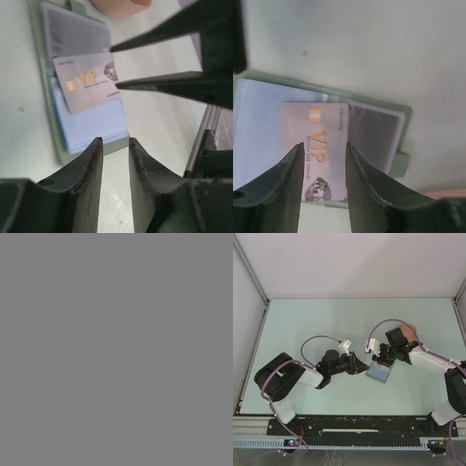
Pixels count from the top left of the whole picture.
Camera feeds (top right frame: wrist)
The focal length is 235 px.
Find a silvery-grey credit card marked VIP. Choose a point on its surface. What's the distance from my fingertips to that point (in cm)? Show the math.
Where the fingertips would meet: at (324, 149), depth ~ 14.9 cm
Silvery-grey credit card marked VIP: at (314, 125), depth ~ 19.5 cm
Forward = object depth - fingertip depth = 19.5 - 14.9 = 4.6 cm
Right of the fingertips ~ -0.8 cm
Down from the fingertips ~ -1.5 cm
Distance = sqrt(forward**2 + right**2 + down**2) = sqrt(4.6**2 + (-0.8)**2 + (-1.5)**2) = 4.9 cm
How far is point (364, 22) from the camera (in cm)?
19.0
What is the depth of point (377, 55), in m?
0.197
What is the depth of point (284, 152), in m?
0.200
